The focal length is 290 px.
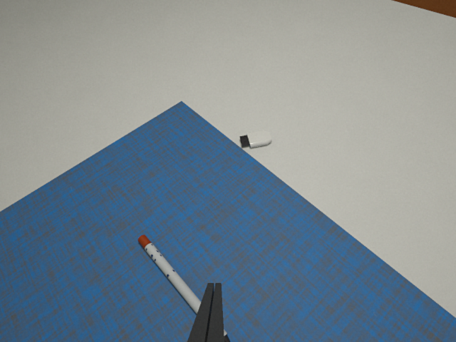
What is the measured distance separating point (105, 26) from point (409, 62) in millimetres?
509

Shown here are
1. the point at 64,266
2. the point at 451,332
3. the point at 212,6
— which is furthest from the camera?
the point at 212,6

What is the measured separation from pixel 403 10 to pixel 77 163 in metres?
0.553

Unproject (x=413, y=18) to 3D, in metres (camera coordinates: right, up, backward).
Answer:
(0.297, 0.245, -0.467)

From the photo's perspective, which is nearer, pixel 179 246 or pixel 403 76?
pixel 179 246

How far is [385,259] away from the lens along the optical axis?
25.1cm

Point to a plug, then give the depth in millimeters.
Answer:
(256, 139), 334 millimeters

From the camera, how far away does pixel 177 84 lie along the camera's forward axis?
419 mm

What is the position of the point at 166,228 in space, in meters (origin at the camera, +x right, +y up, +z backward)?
(-0.060, -0.057, -0.284)

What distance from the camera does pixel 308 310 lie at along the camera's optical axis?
232 millimetres

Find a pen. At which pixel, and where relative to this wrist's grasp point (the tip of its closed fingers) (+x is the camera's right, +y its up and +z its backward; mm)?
(172,275), offset (-40, -28, -101)

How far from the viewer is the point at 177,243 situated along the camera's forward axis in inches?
10.81

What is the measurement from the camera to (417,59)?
0.405 m

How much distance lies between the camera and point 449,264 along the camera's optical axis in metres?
0.244

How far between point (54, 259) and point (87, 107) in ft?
0.709

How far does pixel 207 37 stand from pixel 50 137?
11.28 inches

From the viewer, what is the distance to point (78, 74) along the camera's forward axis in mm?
456

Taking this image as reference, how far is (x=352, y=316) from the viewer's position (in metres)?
0.227

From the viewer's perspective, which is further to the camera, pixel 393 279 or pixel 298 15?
pixel 298 15
